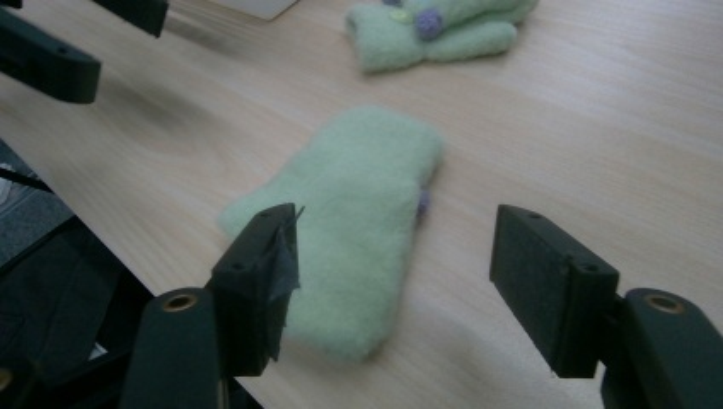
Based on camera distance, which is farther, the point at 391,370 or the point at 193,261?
the point at 193,261

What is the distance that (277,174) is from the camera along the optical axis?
0.172 meters

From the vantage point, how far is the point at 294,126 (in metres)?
0.206

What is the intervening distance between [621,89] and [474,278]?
0.441 feet

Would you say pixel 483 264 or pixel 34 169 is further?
pixel 34 169

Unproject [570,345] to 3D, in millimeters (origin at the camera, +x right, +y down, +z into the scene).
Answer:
(41, 27, 72)

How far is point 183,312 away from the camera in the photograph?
0.201 ft

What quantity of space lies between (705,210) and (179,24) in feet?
1.121

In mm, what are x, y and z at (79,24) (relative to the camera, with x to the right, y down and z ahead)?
(-234, -149, 306)

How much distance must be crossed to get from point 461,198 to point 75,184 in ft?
0.680

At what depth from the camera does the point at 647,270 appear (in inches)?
5.46

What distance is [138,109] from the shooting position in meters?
0.234

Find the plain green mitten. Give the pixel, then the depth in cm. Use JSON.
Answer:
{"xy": [358, 225], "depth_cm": 13.8}

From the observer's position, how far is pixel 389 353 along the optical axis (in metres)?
0.134

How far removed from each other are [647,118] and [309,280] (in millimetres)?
177

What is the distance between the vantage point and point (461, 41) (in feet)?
0.689

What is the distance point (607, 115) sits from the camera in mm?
182

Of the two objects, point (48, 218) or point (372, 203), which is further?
point (48, 218)
